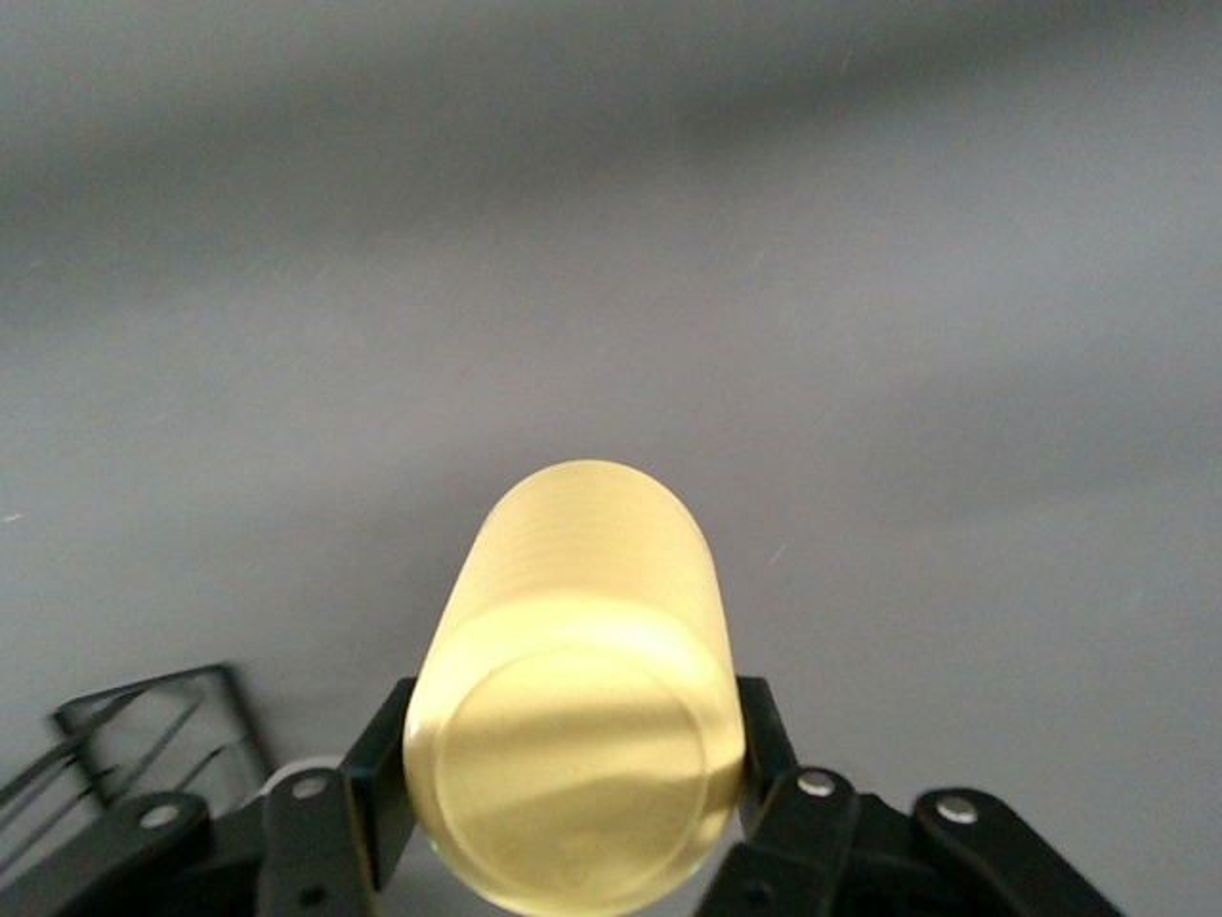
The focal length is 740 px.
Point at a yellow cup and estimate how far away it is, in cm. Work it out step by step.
Location: (575, 730)
Opposite edges: (417, 688), (734, 688)
Apparent size = 734 - 417 = 317 px
Physical size ≈ 5.5 cm
Depth = focal length · physical size / apparent size = 740 · 5.5 / 317 = 12.8 cm
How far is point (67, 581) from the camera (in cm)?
48.5
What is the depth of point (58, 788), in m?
0.527
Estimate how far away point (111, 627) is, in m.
0.492
